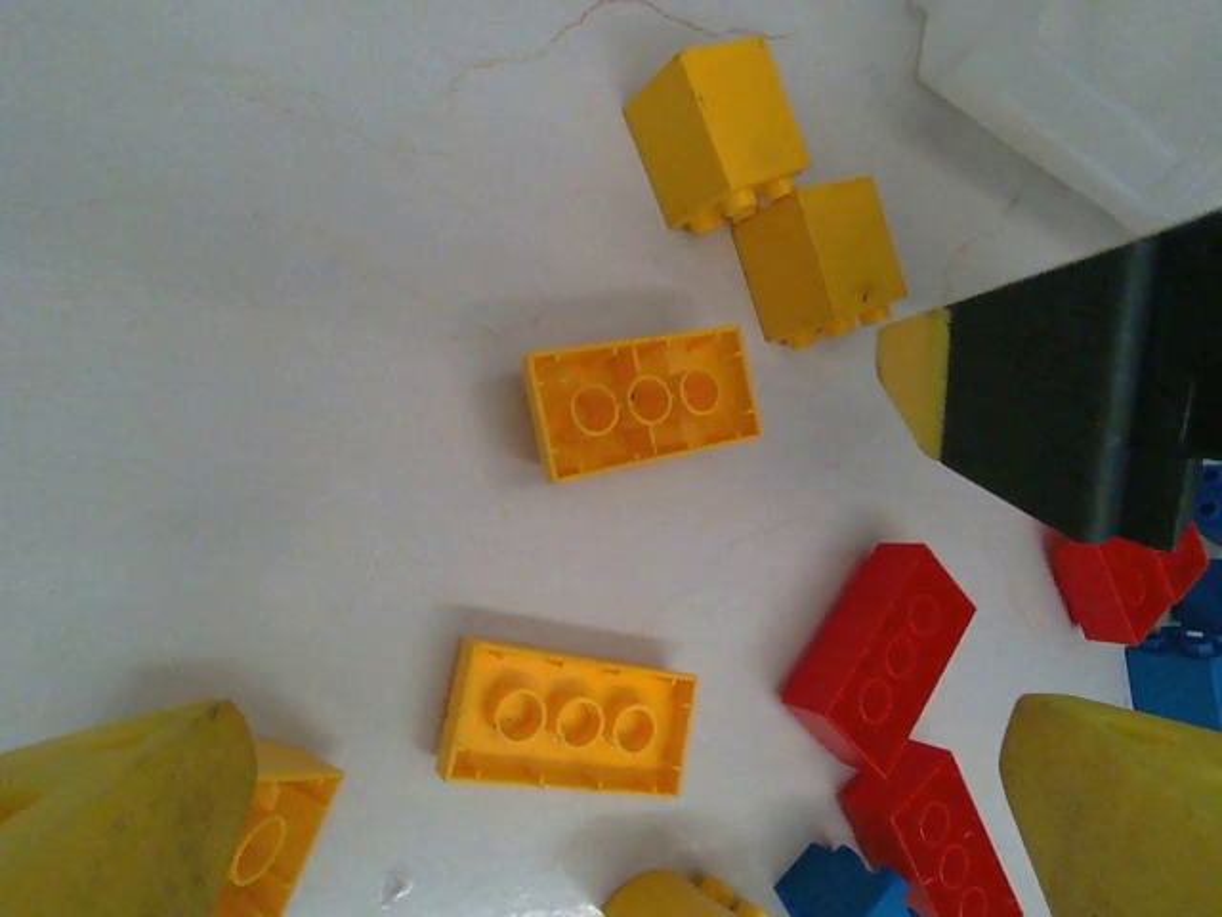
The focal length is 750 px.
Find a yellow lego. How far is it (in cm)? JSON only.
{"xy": [545, 721], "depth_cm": 18.0}
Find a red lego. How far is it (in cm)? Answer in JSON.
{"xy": [860, 688], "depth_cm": 21.6}
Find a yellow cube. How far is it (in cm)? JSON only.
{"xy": [816, 253], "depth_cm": 21.0}
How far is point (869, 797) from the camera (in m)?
0.226
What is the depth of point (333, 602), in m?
0.172
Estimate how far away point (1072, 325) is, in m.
0.142
